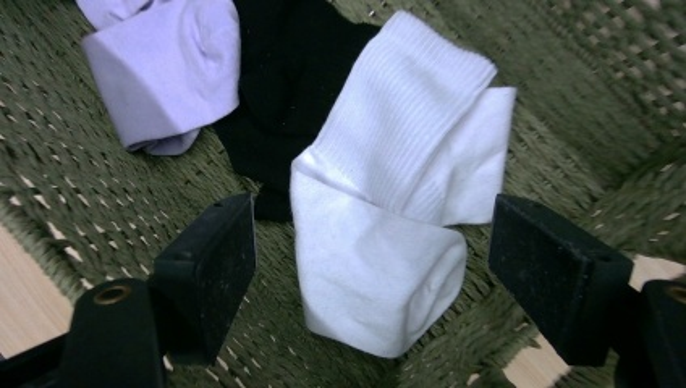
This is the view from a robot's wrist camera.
<question>Estimate the distance between the camera and the black sock located at (x=283, y=73).</question>
<answer>0.211 m</answer>
<question>From where this photo was taken, how far away is the spot at pixel (x=304, y=264)?</question>
<answer>0.196 m</answer>
<question>Say whether the spot at pixel (x=453, y=223) is located less than 0.5 m from the camera that shot this.</question>
<answer>Yes</answer>
<question>Camera-to-spot at pixel (x=444, y=164) range?</question>
<answer>0.189 m</answer>
<question>In this picture, how far from the camera is the spot at pixel (x=447, y=115)?</question>
<answer>0.186 m</answer>
<question>Could you estimate how far the spot at pixel (x=261, y=346) is from the camera?</question>
<answer>0.185 m</answer>
<question>Checking: how far is the black sock located at (x=283, y=73) from the spot at pixel (x=444, y=164)?</question>
<answer>0.108 m</answer>
